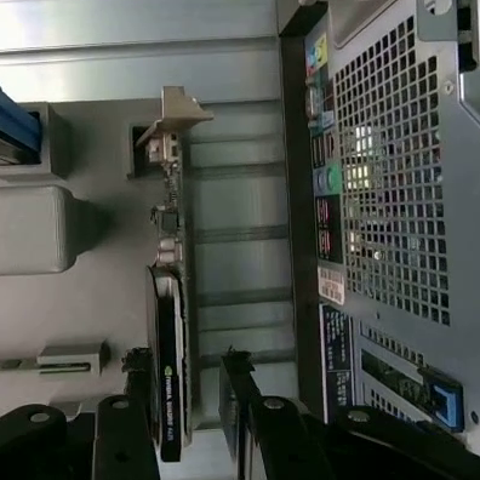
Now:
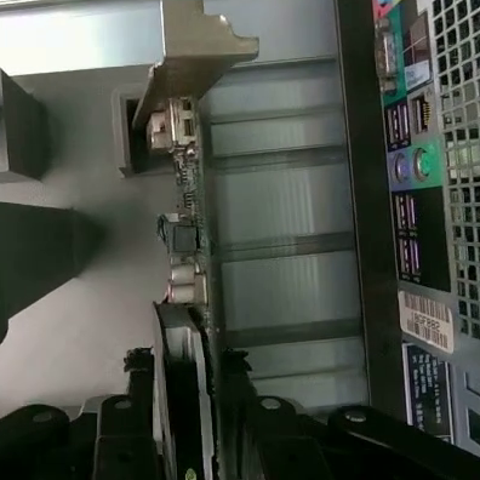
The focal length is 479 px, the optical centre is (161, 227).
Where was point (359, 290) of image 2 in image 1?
[291, 266]
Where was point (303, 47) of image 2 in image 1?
[257, 91]
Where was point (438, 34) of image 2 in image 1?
[338, 94]
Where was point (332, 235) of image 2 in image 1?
[274, 227]
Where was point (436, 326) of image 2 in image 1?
[336, 287]
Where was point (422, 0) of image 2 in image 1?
[330, 71]
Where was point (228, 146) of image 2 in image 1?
[202, 159]
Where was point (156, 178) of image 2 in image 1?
[150, 182]
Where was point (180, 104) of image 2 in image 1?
[169, 136]
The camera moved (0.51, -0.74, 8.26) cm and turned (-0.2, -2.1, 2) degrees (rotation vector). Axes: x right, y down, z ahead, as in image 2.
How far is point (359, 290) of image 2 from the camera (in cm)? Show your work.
Match in image 1: (291, 266)
Lens distortion: small
Corrected for the turn = (291, 266) rotated by (0.2, 2.1, -2) degrees = (311, 260)
Disparity in x = 311 - 359 = -48 px
Pixels from centre = 311 - 161 = 150 px
Depth = (focal length · move right - pixels from centre · move ahead) / disparity = (479 · 0.51 - 150 · 8.26) / (-48) = (244.29 - 1239) / (-48) = -994.71 / (-48) = 20.7 cm
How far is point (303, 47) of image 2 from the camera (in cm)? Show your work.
Match in image 1: (257, 91)
Lens distortion: small
Corrected for the turn = (257, 91) rotated by (0.2, 2.1, -2) degrees = (271, 85)
Disparity in y = 85 - 47 = 38 px
Pixels from centre = 85 - 227 = -142 px
Depth = (focal length · move down - pixels from centre · move ahead) / disparity = (479 · (-0.74) - (-142) · 8.26) / 38 = (-354.46 - (-1172.92)) / 38 = 818.46 / 38 = 21.5 cm
